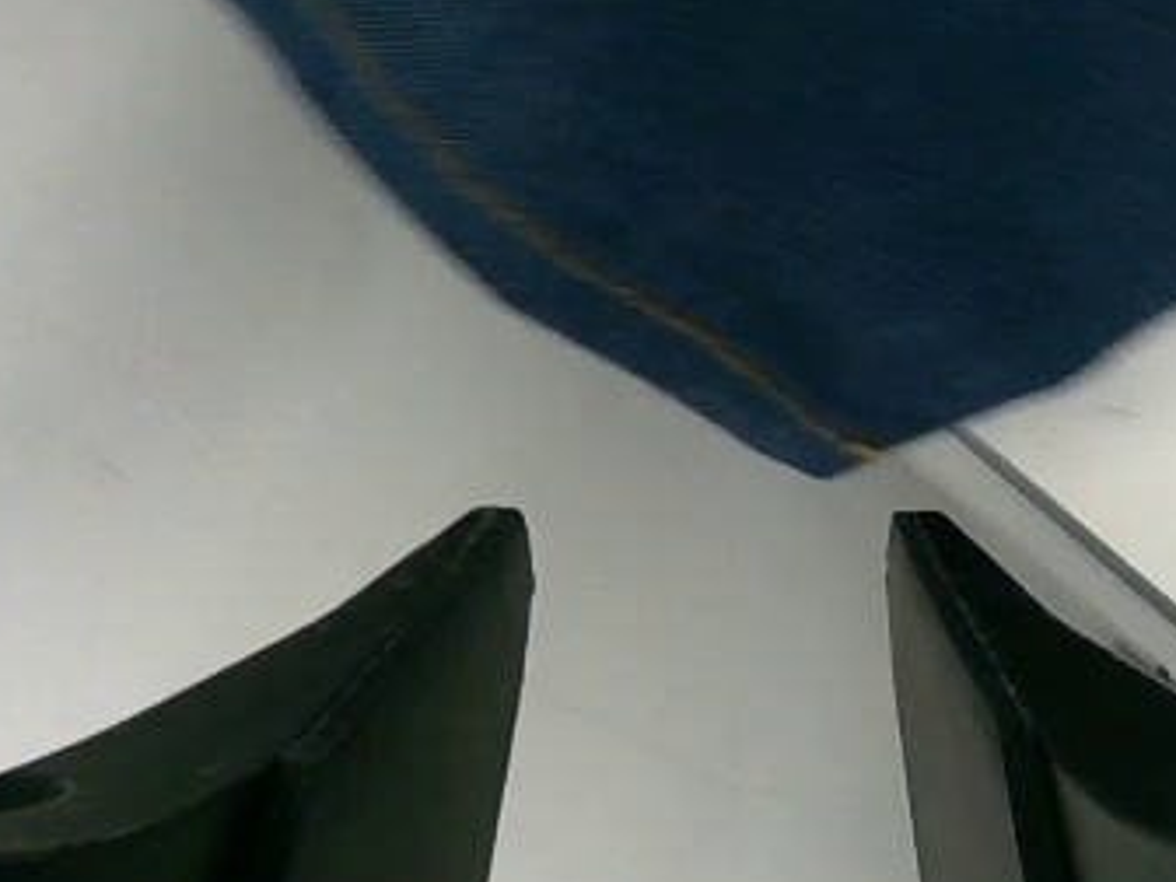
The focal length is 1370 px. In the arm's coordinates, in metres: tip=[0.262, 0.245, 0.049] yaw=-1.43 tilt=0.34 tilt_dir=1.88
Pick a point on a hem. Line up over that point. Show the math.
Hem: pixel (817, 407)
Where the gripper would land: (781, 335)
Error right in the image: about 0.005 m
Error up in the image: about -0.013 m
Image right, in the arm's axes = (cos(yaw), sin(yaw)) = (cos(-1.43), sin(-1.43)) = (0.140, -0.990)
Image up, in the arm's axes = (-sin(yaw), cos(yaw)) = (0.990, 0.140)
Move = error right * image right + error up * image up = 0.005 * (0.140, -0.990) + (-0.013) * (0.990, 0.140) = (-0.012, -0.007) m
Target = tip + move = (0.262, 0.245) + (-0.012, -0.007) = (0.250, 0.238) m
Distance to move = sqrt((-0.012)^2 + (-0.007)^2) = 0.014 m
Already lined up (within 0.02 m)? 0.014 < 0.02, so yes
